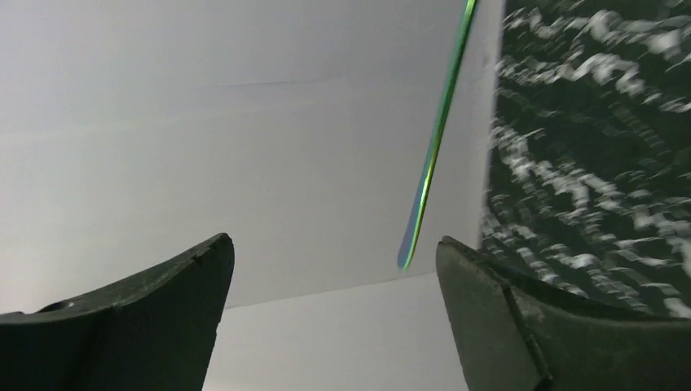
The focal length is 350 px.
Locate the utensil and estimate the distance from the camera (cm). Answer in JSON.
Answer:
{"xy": [432, 155], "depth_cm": 60.5}

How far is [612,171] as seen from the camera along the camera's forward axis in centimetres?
35.8

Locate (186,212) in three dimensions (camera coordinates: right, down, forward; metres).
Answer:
(-0.259, 0.023, 0.594)

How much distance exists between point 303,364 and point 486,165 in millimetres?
456

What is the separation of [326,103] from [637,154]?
15.27 inches

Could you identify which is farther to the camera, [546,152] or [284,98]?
[284,98]

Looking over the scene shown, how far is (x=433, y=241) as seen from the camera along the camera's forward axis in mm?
690

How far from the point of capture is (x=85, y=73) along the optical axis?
48.4 centimetres

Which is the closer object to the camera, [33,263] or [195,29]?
[195,29]

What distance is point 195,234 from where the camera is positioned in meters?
0.614

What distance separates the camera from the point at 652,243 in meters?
0.327

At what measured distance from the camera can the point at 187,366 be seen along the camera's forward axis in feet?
0.351

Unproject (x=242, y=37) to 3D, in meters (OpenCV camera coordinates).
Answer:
(-0.136, -0.226, 0.492)

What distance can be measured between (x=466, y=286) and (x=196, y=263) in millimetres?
88

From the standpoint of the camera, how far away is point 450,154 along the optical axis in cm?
61.0

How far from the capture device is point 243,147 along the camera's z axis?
560mm

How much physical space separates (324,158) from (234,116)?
0.513 feet

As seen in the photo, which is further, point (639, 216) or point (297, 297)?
point (297, 297)
